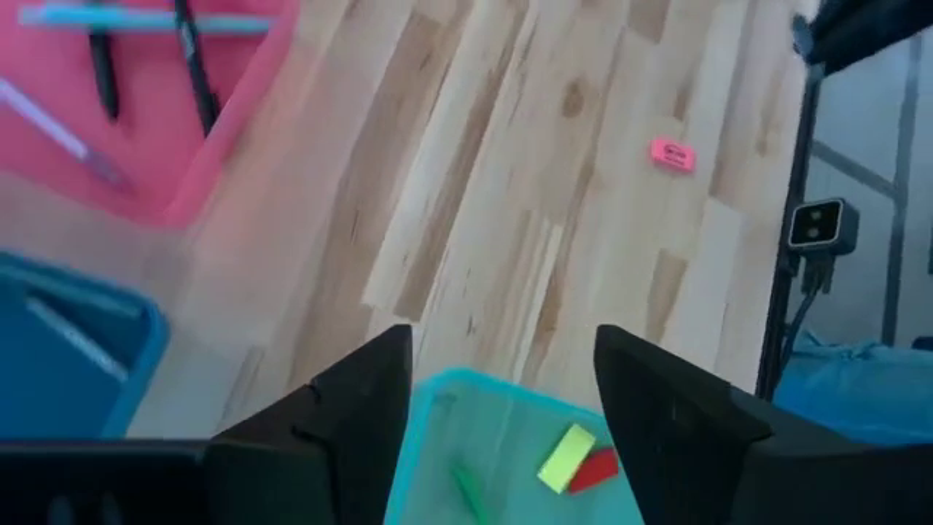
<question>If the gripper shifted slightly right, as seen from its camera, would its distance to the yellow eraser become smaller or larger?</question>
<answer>smaller</answer>
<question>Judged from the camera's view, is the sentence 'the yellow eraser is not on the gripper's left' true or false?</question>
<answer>true</answer>
